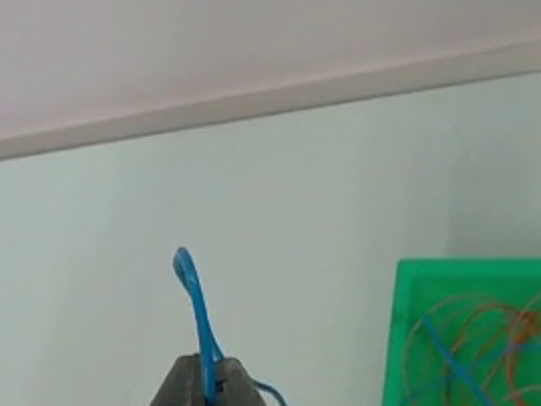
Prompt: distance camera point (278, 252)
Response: Roughly 59.2 cm

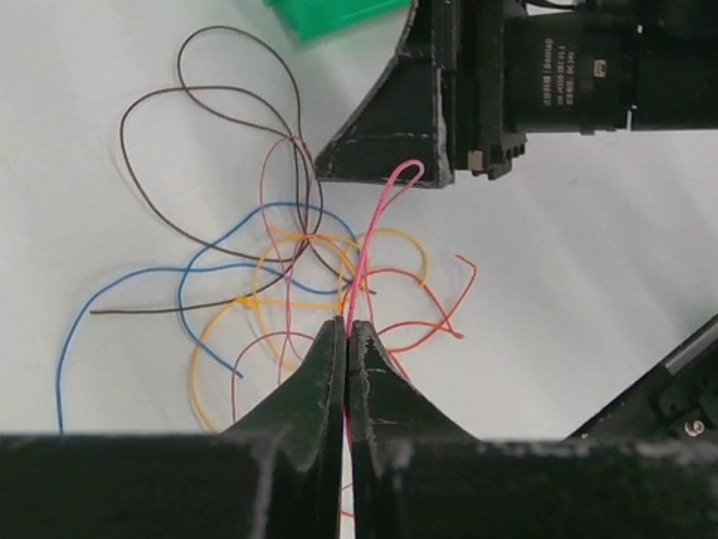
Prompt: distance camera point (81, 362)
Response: Roughly 37.6 cm

